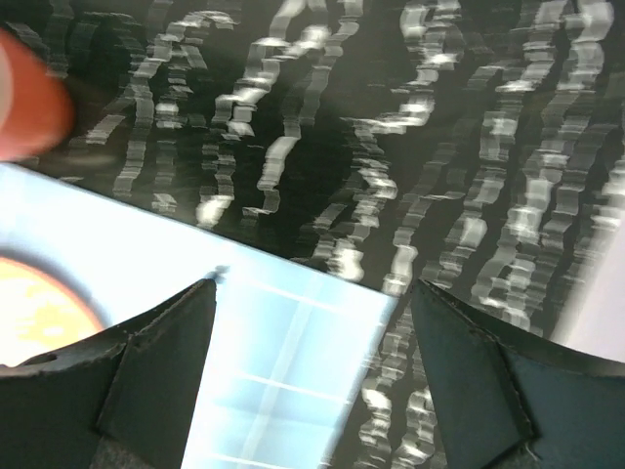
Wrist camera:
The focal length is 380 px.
What is the direct line distance between the tabletop at (322, 147) and the spot at pixel (398, 388)?
(1) 48.2 cm
(2) 12.3 cm
(3) 24.4 cm
(3) 24.4 cm
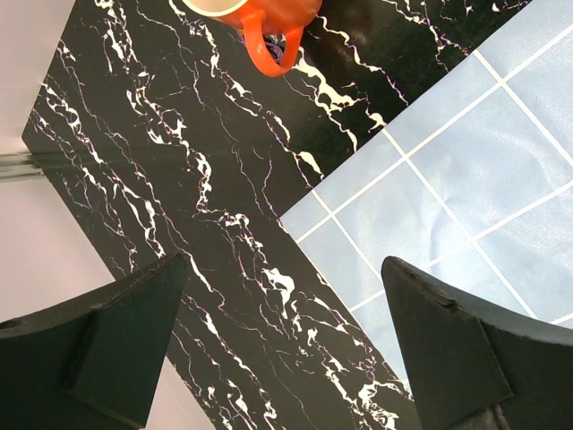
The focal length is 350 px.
What is the direct line distance between the orange mug at (269, 27) and the spot at pixel (285, 164)?
(1) 22.3 cm
(2) 12.1 cm
(2) 12.1 cm
